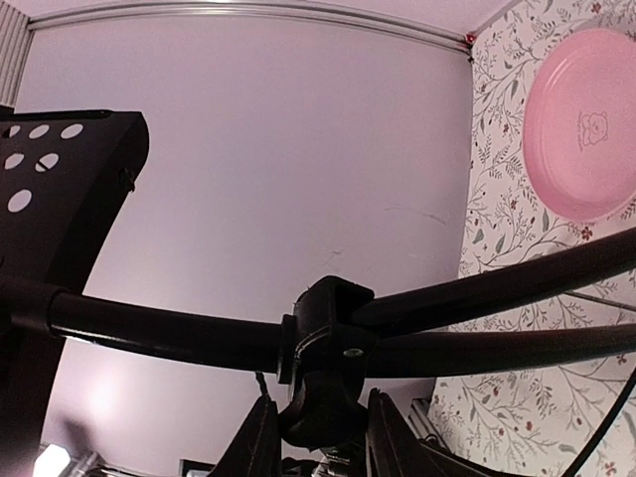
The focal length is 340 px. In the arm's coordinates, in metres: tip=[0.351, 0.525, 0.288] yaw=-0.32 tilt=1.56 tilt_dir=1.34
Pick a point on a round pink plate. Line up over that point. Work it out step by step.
Round pink plate: pixel (579, 124)
Where the gripper would land: right of the image
Offset right in the image ≈ 0.087 m, after correcting for the viewing angle (in raw pixels, the point is left of the landing spot)
Offset up in the image ≈ 0.236 m
Image right, in the arm's axes = (cos(yaw), sin(yaw)) = (cos(-0.32), sin(-0.32)) = (0.949, -0.315)
Image up, in the arm's axes = (-sin(yaw), cos(yaw)) = (0.315, 0.949)
Move = offset right · image right + offset up · image up = 0.087 · (0.949, -0.315) + 0.236 · (0.315, 0.949) = (0.157, 0.197) m
Goal = tip + move = (0.351, 0.525) + (0.157, 0.197) = (0.508, 0.722) m
Length of the move = √(0.157² + 0.197²) = 0.252 m
Lined up before moving (within 0.02 m)? 0.252 ≥ 0.02, so no
